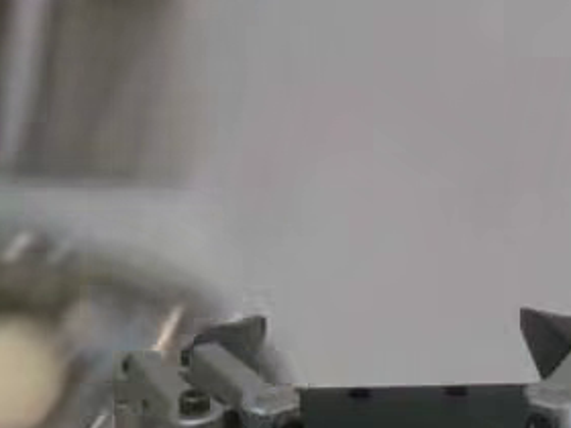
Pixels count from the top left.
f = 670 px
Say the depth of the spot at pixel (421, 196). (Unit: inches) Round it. roughly 22 in
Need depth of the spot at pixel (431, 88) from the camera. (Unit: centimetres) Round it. roughly 56 cm
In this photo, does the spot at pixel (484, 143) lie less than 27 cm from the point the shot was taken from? no
